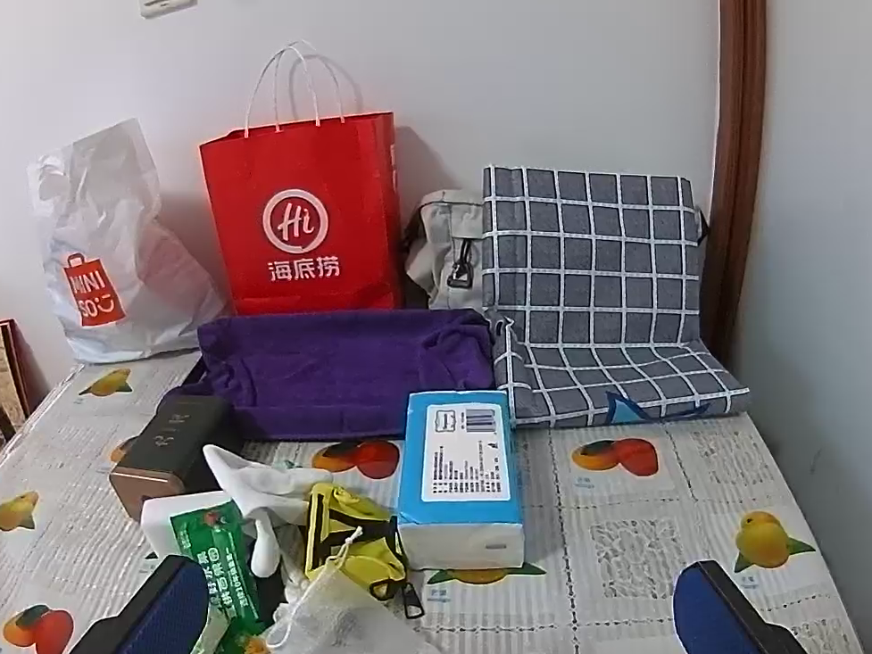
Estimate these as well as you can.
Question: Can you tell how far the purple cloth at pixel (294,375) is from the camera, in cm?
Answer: The camera is 63.6 cm from the purple cloth at pixel (294,375).

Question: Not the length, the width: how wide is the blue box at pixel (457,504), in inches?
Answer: 3.4 in

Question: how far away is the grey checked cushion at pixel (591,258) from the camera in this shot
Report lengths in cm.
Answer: The depth is 61.2 cm.

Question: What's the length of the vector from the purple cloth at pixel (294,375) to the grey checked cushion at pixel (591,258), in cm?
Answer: roughly 37.6 cm

